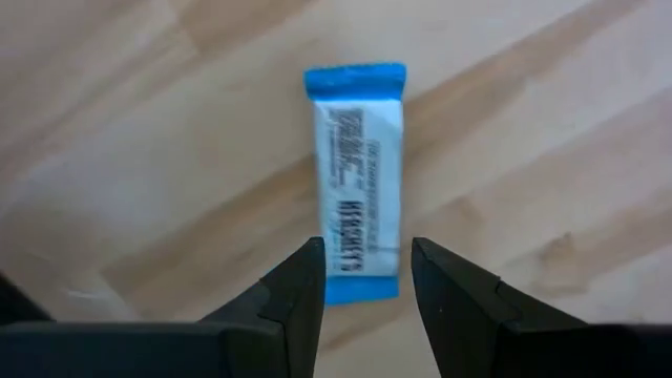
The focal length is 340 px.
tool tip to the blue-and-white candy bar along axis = 0.02 m.
